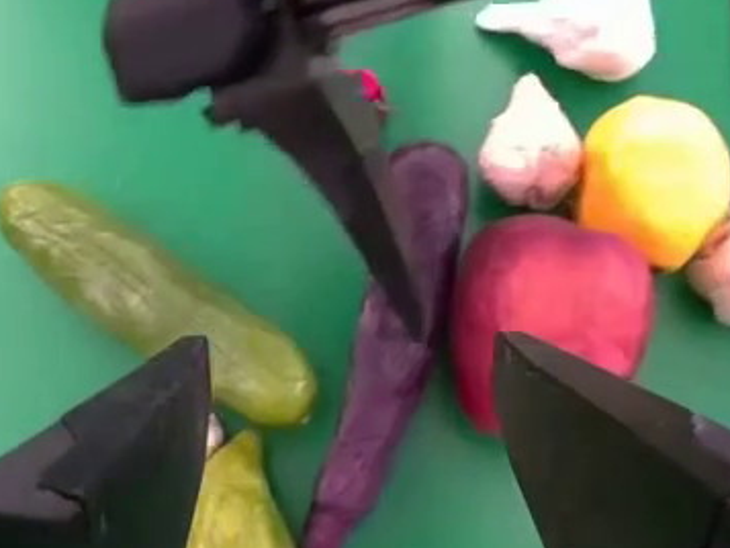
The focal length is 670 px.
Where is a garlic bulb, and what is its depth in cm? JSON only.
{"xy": [532, 152], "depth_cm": 25.9}
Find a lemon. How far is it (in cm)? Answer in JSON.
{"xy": [659, 178], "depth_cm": 23.3}
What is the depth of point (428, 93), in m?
0.313
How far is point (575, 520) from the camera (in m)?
0.080
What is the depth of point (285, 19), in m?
0.143
